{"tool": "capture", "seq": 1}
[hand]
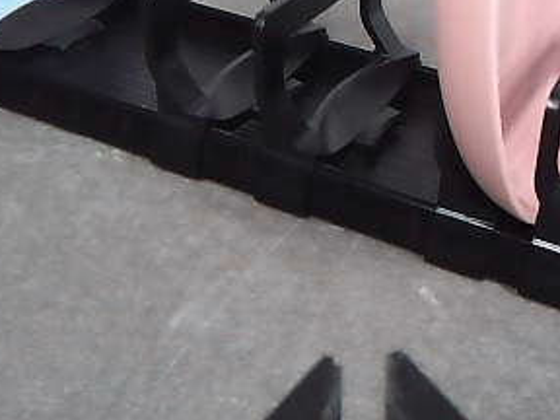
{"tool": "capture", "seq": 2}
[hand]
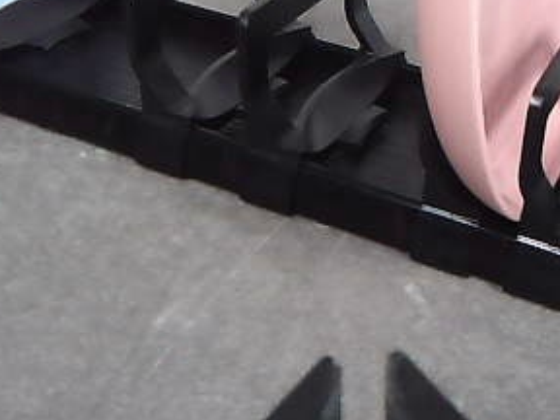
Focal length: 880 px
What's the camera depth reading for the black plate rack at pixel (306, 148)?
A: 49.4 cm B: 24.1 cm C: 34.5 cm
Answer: C
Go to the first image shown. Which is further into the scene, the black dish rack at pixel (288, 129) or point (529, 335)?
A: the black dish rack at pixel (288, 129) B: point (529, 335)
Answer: A
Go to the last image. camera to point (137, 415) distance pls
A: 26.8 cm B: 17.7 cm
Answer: A
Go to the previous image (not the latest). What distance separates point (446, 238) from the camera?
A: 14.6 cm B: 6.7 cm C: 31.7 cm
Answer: C
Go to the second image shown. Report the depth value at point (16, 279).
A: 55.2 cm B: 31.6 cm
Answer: B
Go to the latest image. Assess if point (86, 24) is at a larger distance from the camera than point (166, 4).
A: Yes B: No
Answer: A
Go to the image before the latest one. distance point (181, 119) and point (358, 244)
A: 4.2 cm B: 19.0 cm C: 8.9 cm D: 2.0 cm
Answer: C
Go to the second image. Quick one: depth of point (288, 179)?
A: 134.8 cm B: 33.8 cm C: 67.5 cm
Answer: B
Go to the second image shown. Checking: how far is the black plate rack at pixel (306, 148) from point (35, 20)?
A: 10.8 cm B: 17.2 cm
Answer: B
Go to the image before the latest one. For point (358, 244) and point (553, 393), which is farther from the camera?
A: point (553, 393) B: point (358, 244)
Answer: B
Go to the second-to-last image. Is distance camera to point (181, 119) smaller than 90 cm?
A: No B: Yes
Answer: B
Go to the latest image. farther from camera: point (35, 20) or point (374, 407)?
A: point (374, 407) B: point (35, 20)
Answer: B
